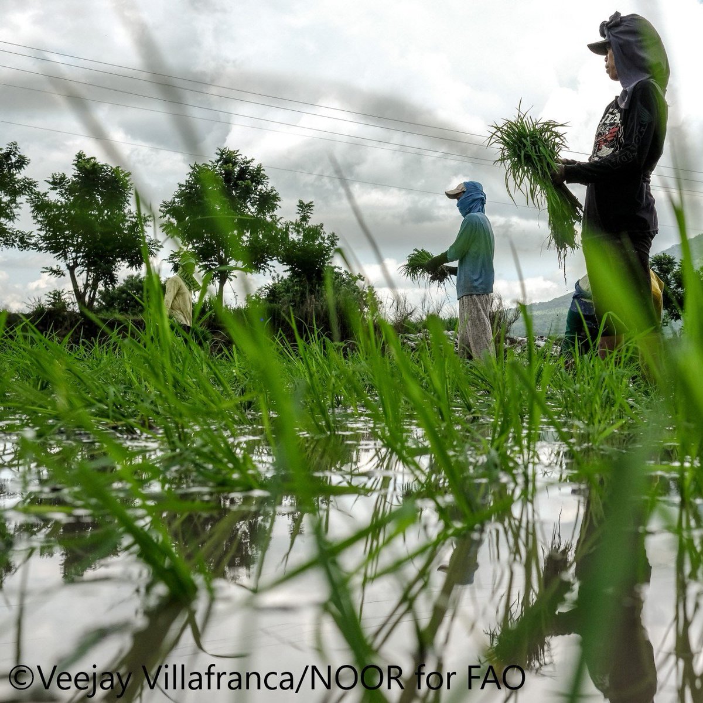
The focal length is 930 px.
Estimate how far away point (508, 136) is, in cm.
479.9
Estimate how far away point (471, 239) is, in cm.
617.4
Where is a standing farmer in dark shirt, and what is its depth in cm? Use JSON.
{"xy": [623, 175], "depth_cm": 415.2}
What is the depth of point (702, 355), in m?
2.337
